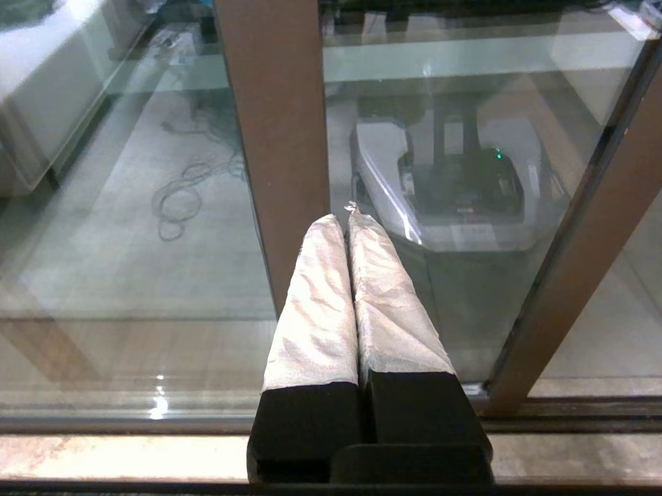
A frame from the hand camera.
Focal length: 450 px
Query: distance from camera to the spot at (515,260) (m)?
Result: 0.687 metres
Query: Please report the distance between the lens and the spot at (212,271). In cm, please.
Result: 71.3 centimetres
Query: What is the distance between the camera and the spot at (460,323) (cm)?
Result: 81.9 centimetres
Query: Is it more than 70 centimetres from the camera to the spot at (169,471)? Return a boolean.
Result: true
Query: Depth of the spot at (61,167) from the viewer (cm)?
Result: 53.9 centimetres
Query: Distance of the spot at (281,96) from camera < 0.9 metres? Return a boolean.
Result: true
